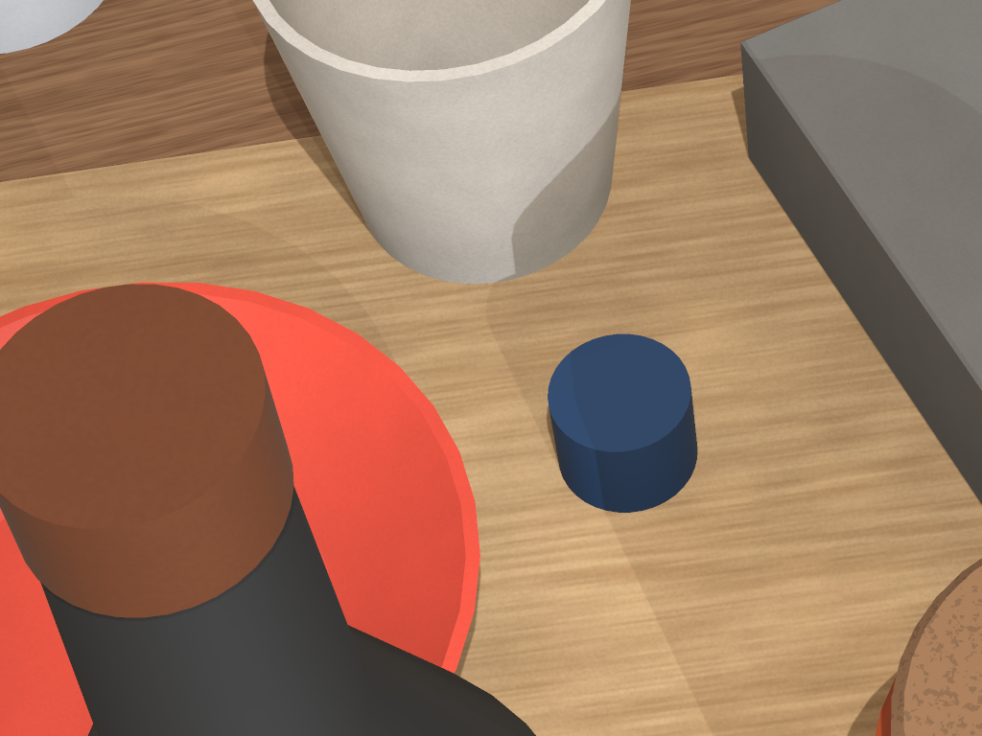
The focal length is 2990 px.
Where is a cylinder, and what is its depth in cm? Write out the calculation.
Position in the image: (623, 423)
Endpoints: (611, 334), (636, 511)
Size in pixels = √((636 - 611)² + (511 - 334)²) = 179 px
Real size ≈ 3.8 cm
Depth = focal length × real size / size in pixels = 2990 × 3.8 / 179 = 63.5 cm
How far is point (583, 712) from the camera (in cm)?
61.7
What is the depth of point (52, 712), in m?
0.626
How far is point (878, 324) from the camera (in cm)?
65.1
